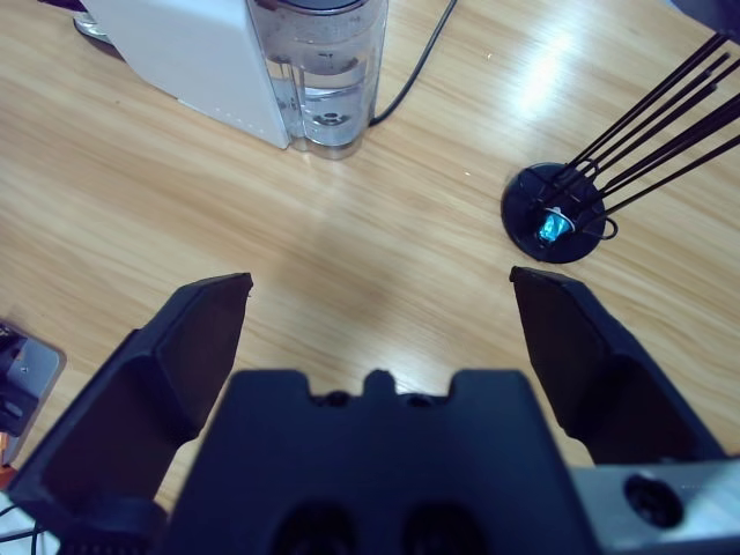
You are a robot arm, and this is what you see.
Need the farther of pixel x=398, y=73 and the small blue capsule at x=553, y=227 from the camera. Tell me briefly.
Looks like pixel x=398, y=73.
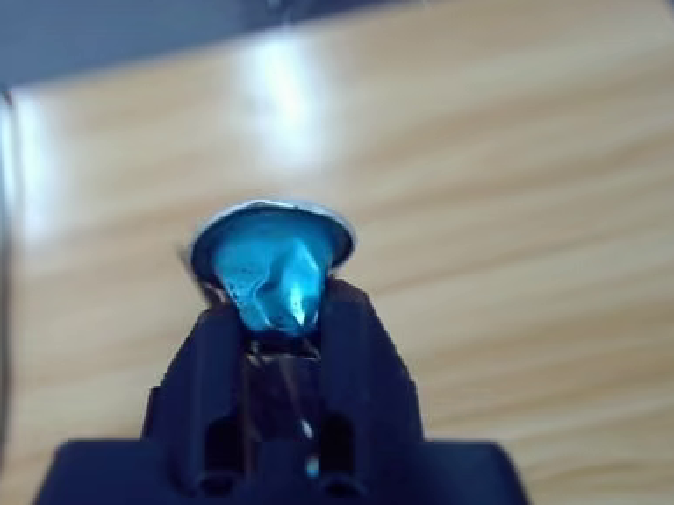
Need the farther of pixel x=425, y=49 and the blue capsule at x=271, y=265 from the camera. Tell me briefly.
Looks like pixel x=425, y=49.
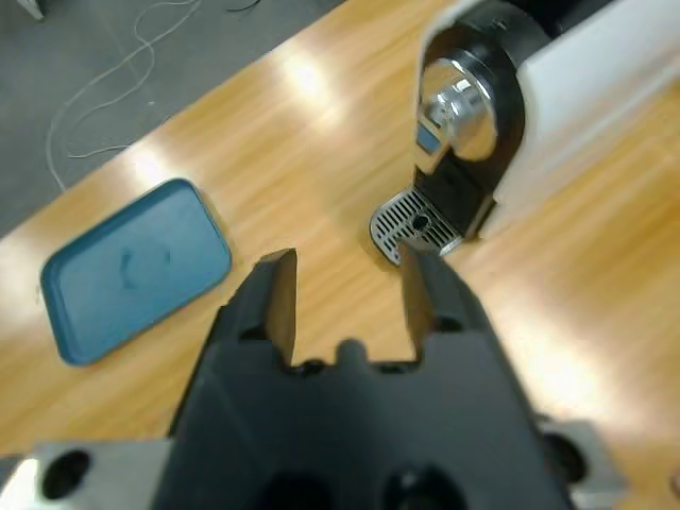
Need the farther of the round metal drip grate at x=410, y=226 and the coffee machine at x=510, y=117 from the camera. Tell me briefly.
Looks like the round metal drip grate.
